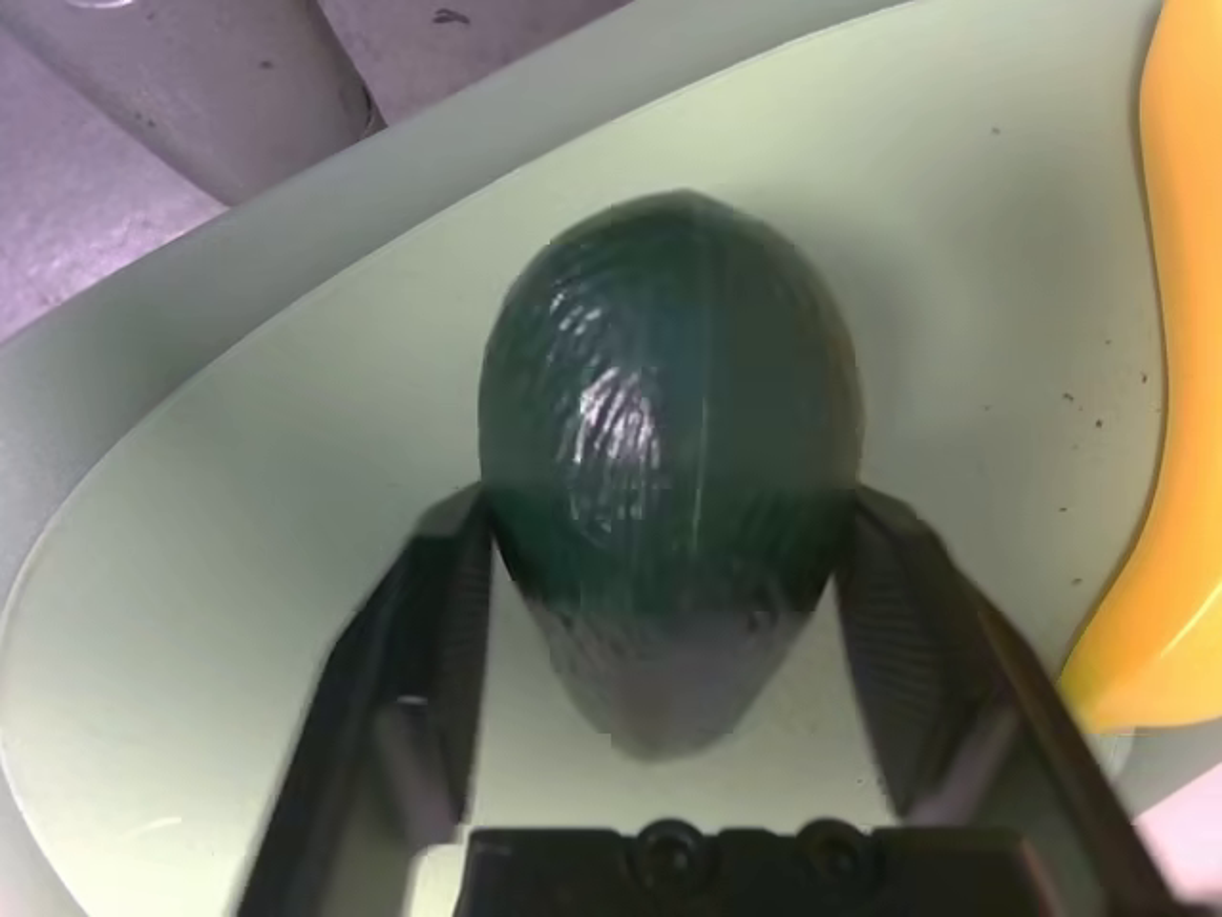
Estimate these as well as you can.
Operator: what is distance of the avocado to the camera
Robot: about 9.4 centimetres
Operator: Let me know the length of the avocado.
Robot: about 7.9 centimetres
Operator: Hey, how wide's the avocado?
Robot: about 5.4 centimetres
